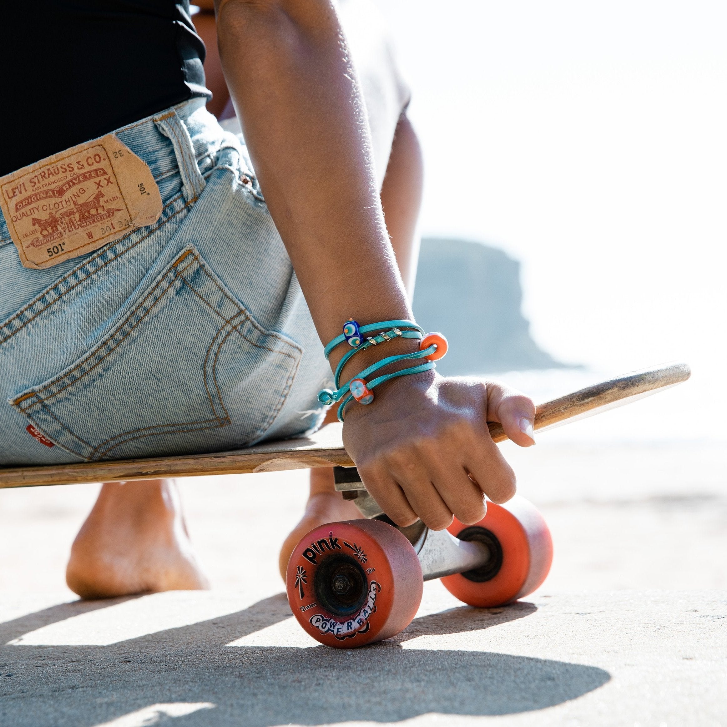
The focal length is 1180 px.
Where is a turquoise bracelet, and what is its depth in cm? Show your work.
Pixel: (370, 370)
Edges: (319, 399), (435, 345)
Size in the image = √((435 − 319)² + (399 − 345)²) = 128 px
Physical size ≈ 6.3 cm
Depth = focal length × physical size / size in the image = 1180 × 6.3 / 128 = 58.1 cm
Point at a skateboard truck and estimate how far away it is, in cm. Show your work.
Pixel: (421, 538)
Edges: (334, 478), (493, 576)
Size in the image = √((493 − 334)² + (576 − 478)²) = 187 px
Physical size ≈ 10.6 cm
Depth = focal length × physical size / size in the image = 1180 × 10.6 / 187 = 66.9 cm
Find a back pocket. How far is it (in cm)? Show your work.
Pixel: (169, 374)
Edges: (36, 424), (282, 335)
Size in the image = √((282 − 36)² + (424 − 335)²) = 262 px
Physical size ≈ 14.2 cm
Depth = focal length × physical size / size in the image = 1180 × 14.2 / 262 = 64.0 cm
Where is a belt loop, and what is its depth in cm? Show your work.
Pixel: (182, 154)
Edges: (168, 113), (198, 196)
Size in the image = √((198 − 168)² + (196 − 113)²) = 88 px
Physical size ≈ 4.7 cm
Depth = focal length × physical size / size in the image = 1180 × 4.7 / 88 = 63.0 cm
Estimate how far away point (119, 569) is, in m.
0.85
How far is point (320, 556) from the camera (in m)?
0.61
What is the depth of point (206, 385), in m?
0.64
